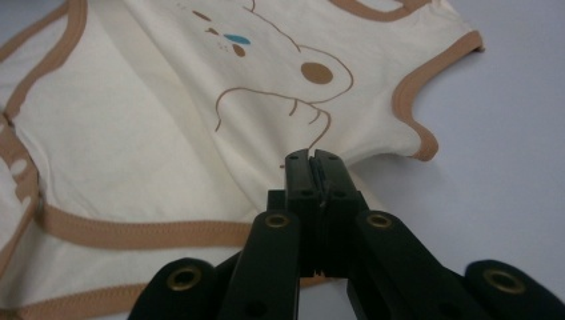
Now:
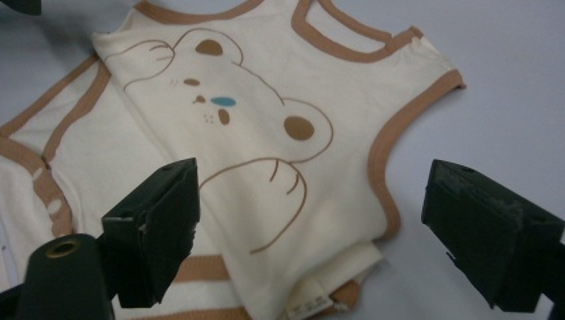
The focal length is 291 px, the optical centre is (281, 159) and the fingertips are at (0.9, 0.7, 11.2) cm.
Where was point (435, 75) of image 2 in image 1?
[456, 36]
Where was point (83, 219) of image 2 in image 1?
[52, 180]
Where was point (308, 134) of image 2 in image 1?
[327, 79]
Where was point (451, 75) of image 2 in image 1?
[471, 36]
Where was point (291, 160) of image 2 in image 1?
[310, 101]
